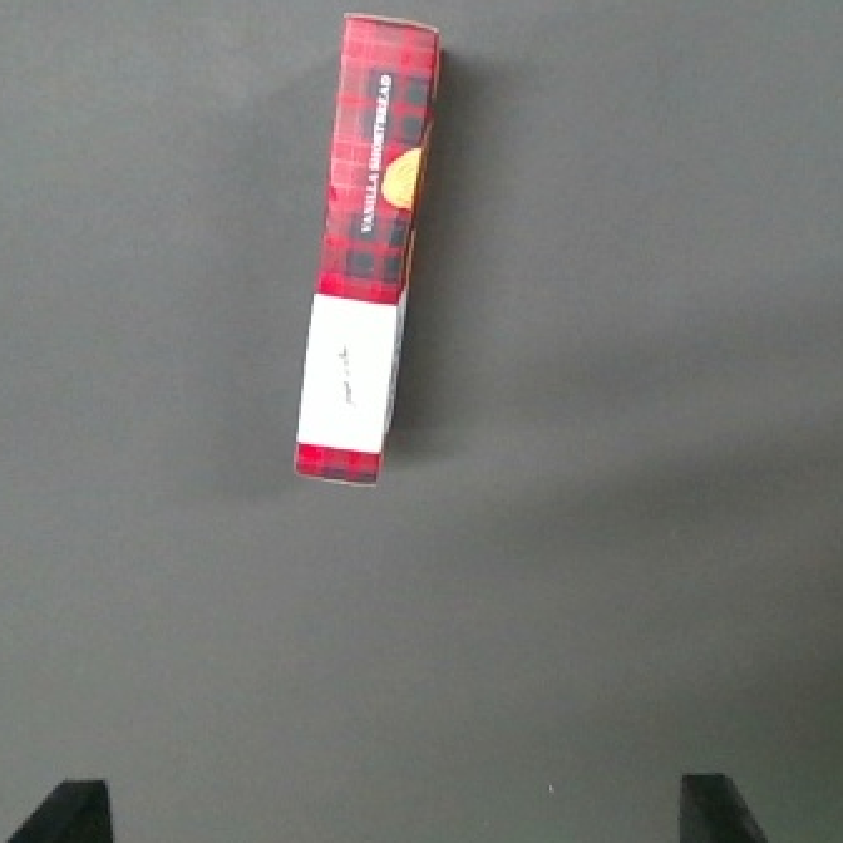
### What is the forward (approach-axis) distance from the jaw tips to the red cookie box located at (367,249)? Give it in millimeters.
303 mm

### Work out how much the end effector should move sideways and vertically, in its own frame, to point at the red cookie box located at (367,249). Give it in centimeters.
2.9 cm to the left / 10.5 cm up

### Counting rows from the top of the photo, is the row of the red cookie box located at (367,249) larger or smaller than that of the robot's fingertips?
smaller

